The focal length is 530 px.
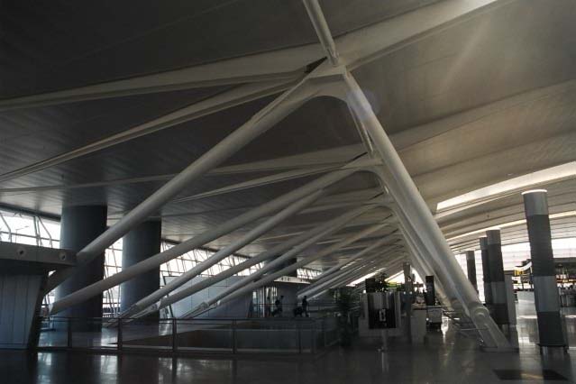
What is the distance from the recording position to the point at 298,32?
11.0 meters

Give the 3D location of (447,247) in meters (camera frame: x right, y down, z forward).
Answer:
(4.71, 1.64, 15.52)

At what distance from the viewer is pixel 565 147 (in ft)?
81.7

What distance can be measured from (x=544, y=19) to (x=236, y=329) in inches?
430

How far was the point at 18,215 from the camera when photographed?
28703mm

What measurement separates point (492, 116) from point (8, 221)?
24.6 metres

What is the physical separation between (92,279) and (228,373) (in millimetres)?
17491

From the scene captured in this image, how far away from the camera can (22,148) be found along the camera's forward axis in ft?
54.3

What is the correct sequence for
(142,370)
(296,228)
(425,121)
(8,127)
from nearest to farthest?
(142,370) → (8,127) → (425,121) → (296,228)

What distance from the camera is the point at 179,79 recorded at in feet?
38.7

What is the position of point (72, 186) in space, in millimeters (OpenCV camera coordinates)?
(-8536, -232, 20828)

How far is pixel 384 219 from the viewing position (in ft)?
125

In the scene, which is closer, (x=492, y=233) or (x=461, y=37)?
(x=461, y=37)

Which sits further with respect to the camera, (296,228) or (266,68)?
(296,228)

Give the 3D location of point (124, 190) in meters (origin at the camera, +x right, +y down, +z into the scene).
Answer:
(-7.26, -0.06, 23.41)

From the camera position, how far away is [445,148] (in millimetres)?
21891

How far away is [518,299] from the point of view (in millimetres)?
66562

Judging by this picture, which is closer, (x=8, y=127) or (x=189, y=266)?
(x=8, y=127)

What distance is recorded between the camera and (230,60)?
38.4ft

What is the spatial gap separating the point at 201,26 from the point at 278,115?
9.23 feet

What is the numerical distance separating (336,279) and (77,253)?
1888 inches

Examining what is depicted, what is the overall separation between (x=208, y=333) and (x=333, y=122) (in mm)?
8644

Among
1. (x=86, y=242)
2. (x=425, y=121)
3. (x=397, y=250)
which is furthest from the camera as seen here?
(x=397, y=250)
